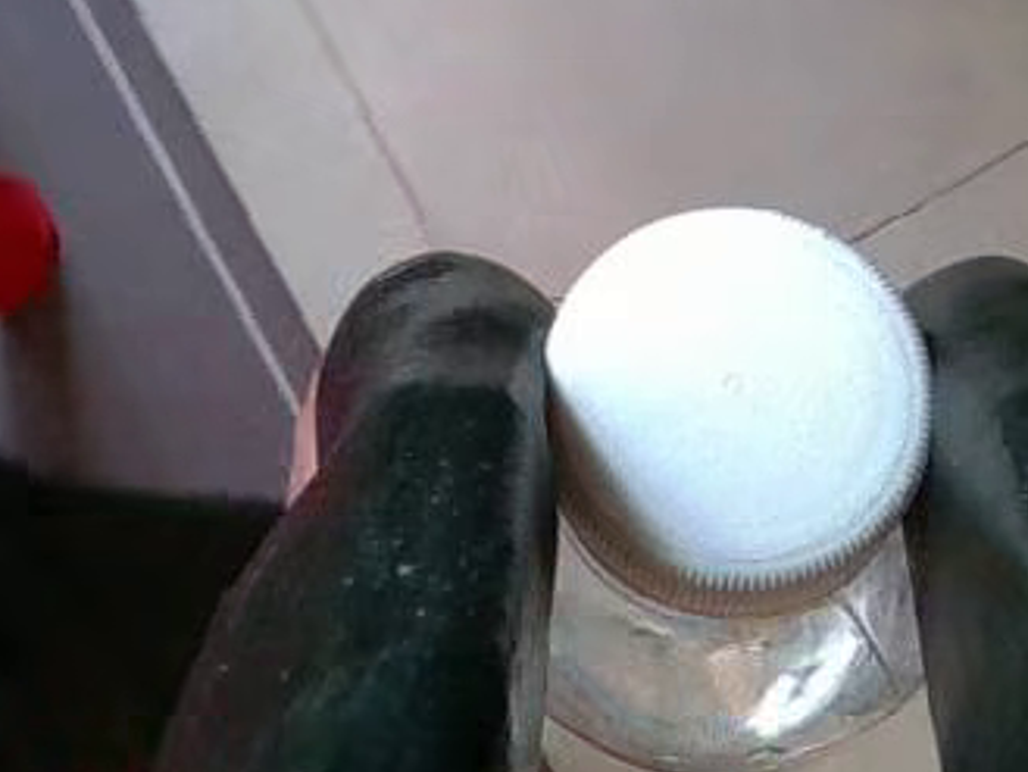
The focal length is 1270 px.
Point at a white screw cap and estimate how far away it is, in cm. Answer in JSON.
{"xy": [745, 401], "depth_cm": 8.2}
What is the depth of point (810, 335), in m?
0.084
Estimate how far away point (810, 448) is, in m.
0.081
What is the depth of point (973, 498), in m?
0.074
